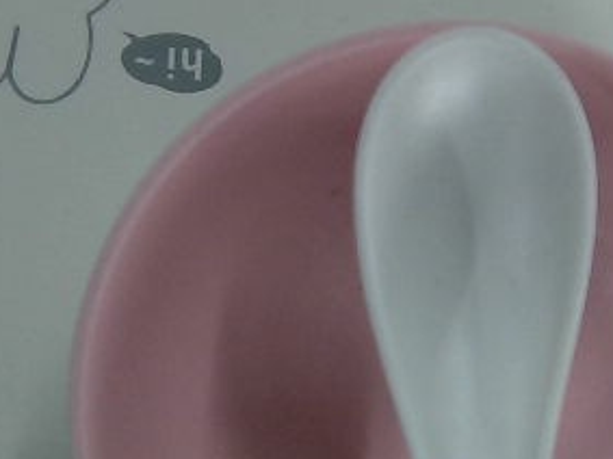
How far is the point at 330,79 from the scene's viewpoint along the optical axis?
0.182 meters

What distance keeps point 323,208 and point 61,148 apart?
4.02 inches

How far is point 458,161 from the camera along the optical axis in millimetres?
169

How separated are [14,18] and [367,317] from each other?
0.135 m

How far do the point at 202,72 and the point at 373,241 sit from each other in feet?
0.425

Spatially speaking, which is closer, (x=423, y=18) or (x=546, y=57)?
(x=546, y=57)

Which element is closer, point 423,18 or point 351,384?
point 351,384

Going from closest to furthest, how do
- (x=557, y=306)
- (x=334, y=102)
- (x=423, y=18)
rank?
(x=557, y=306) → (x=334, y=102) → (x=423, y=18)

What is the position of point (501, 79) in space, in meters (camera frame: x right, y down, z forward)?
(0.034, -0.026, 0.170)

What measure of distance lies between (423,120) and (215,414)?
0.264ft

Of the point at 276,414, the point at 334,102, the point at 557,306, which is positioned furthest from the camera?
the point at 276,414

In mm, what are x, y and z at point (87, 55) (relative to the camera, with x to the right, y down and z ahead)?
(-60, -48, 284)

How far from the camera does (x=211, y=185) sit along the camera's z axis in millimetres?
190

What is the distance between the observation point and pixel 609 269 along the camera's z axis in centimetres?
21.0

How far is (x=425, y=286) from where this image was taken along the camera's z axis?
163mm

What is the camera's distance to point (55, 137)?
28.5 cm

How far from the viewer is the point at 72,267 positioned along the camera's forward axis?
285mm

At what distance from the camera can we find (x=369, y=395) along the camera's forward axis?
0.764ft

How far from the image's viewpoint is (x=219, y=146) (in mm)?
185

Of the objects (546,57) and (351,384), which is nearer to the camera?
(546,57)

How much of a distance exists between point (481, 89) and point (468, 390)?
0.052m

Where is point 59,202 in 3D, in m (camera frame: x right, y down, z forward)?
(-0.068, -0.008, 0.285)
